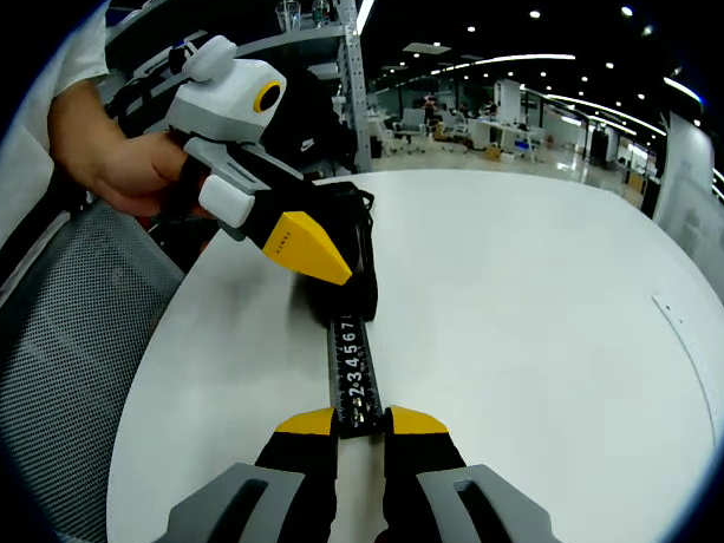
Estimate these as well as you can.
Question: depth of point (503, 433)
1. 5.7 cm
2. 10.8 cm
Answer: 2

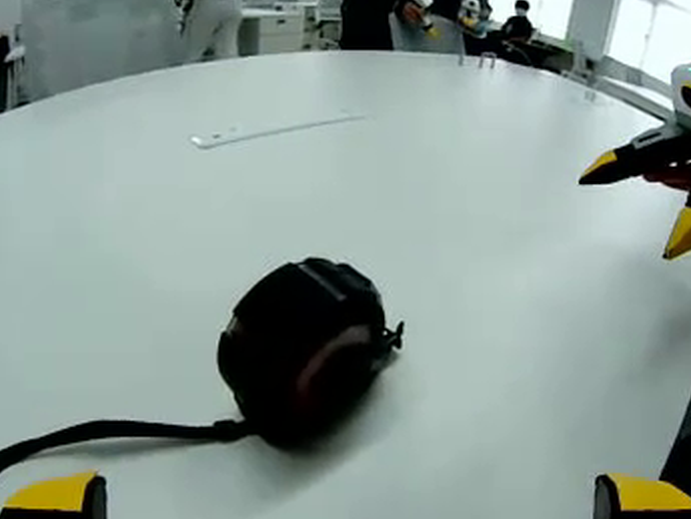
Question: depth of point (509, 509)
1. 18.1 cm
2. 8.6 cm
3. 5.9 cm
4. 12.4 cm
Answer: 1

